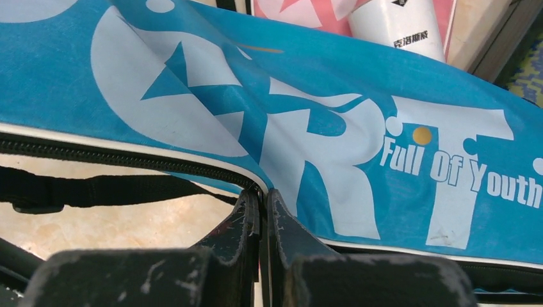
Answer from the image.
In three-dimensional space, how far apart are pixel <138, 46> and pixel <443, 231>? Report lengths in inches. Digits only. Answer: 9.0
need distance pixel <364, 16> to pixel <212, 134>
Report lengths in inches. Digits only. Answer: 6.5
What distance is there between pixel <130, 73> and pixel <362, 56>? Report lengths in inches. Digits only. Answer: 6.7
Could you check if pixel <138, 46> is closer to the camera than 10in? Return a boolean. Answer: true
